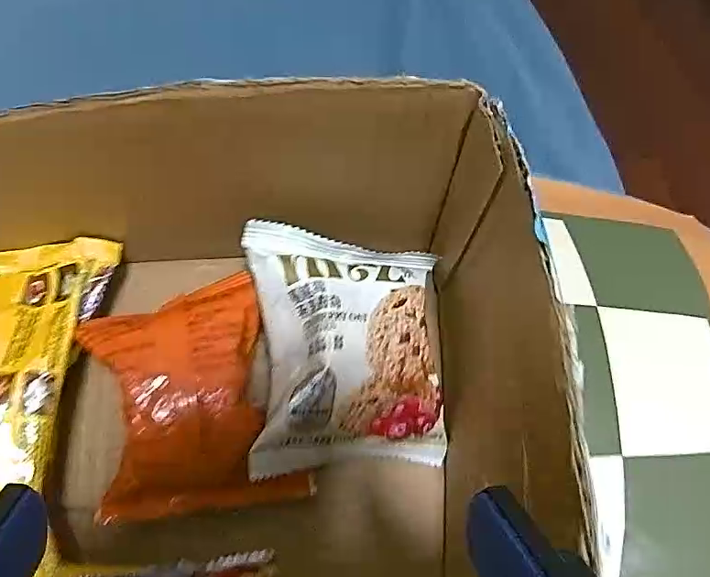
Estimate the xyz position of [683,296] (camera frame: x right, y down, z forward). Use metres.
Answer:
(0.185, 0.001, 0.279)

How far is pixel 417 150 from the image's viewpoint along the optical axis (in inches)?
7.84

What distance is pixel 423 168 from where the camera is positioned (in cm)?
20.8

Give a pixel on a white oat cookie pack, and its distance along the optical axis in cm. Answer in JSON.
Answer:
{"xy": [351, 354], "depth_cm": 19.9}

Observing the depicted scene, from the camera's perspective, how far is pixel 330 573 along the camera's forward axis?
0.678ft

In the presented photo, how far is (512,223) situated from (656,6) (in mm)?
1788

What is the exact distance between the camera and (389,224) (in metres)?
0.239

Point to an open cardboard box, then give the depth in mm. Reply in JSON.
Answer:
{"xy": [168, 153], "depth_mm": 191}

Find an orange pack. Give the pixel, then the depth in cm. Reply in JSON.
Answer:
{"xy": [186, 400], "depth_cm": 19.6}

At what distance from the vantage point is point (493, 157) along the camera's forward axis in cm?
17.5

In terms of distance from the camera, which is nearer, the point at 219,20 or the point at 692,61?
the point at 219,20

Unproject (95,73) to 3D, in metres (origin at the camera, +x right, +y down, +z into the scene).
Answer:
(-0.385, -0.342, 0.769)

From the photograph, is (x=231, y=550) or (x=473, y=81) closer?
(x=231, y=550)

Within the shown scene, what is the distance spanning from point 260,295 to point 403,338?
57mm

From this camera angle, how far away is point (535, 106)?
0.710 m

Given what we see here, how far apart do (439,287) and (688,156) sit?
1.305 meters

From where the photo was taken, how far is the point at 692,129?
4.087ft

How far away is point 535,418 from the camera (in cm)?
15.4

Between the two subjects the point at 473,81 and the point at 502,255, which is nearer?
the point at 502,255

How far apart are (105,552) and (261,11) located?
803 millimetres
